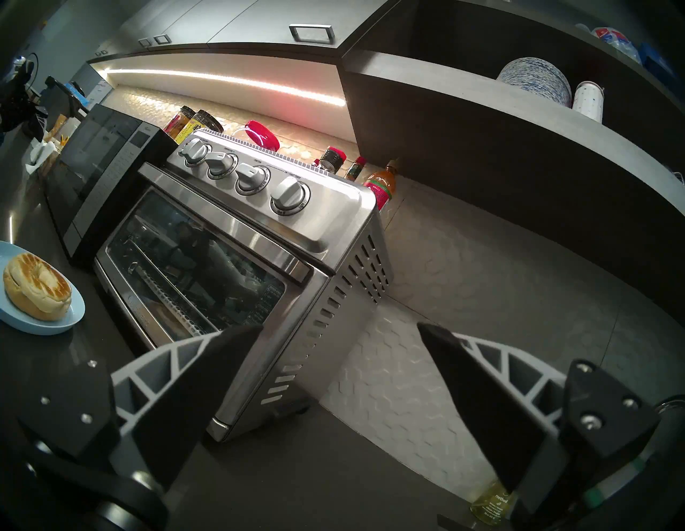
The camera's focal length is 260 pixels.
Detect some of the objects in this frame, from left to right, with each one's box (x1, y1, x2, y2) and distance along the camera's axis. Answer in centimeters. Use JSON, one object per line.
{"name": "silver toaster oven", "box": [94, 130, 393, 441], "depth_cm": 28.1}
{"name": "spice jar", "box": [163, 106, 196, 139], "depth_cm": 76.2}
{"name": "red plastic lid", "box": [245, 120, 280, 152], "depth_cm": 75.2}
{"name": "spice jar", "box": [319, 146, 346, 174], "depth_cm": 50.6}
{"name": "orange sauce bottle", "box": [363, 159, 399, 210], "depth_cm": 52.4}
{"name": "blue white woven basket", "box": [497, 57, 573, 107], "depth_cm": 42.7}

